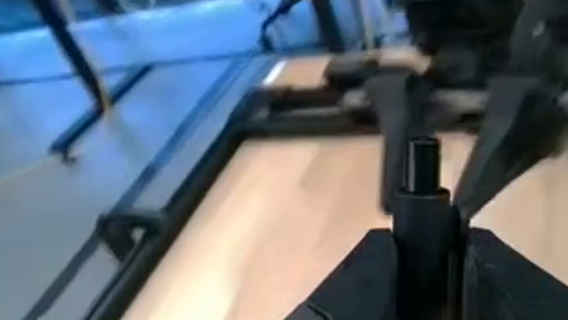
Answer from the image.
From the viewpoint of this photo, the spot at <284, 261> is 49.3 cm away.
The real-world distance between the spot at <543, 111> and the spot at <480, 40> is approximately 5.7 cm.
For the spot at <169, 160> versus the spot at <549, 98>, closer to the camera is the spot at <549, 98>.
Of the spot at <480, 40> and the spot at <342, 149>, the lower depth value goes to the spot at <480, 40>.
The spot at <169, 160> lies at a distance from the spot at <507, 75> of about 217.3 cm.
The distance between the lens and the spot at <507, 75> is 30.4 cm.
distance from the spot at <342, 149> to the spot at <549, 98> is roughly 31.8 cm
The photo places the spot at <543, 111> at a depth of 28.8 cm.
